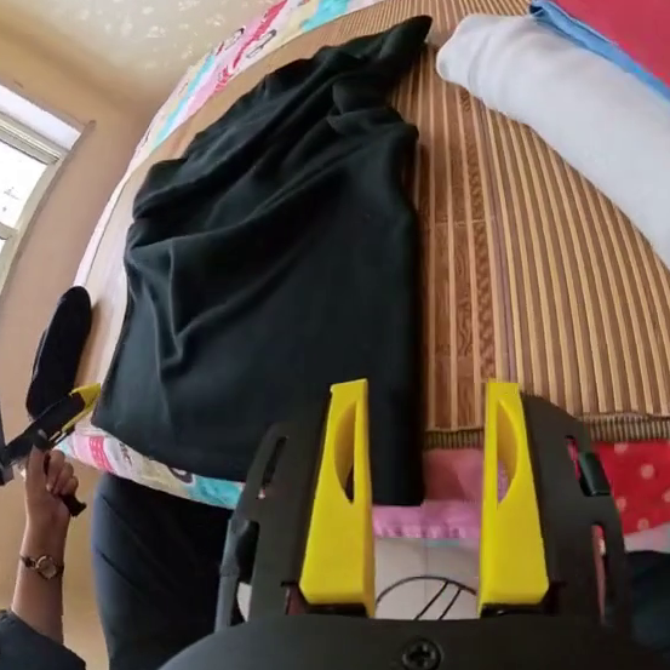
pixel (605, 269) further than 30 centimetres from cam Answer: No
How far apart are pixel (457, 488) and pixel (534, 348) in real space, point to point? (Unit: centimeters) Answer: ~8.5 centimetres
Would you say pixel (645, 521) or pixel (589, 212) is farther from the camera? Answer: Pixel (589, 212)
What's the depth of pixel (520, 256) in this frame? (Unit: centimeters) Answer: ~17.5 centimetres
